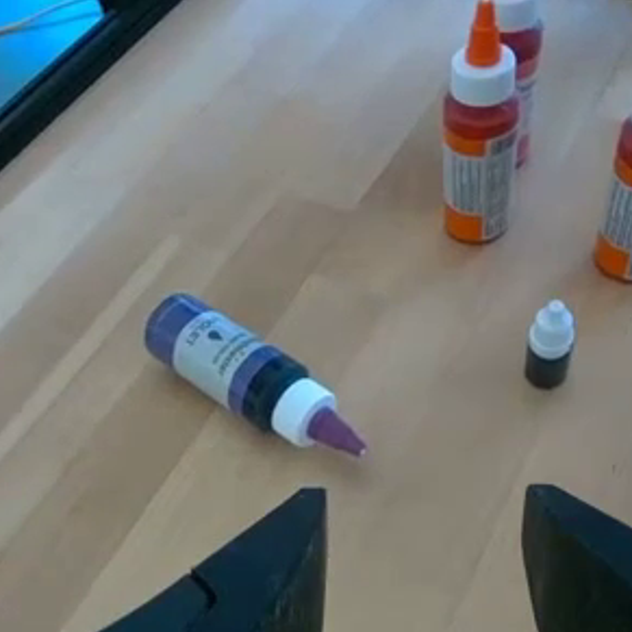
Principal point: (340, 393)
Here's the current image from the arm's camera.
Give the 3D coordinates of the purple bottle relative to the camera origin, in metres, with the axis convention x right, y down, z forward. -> -0.045, -0.009, 0.306
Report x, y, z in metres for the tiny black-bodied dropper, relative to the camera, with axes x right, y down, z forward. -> 0.087, -0.022, 0.294
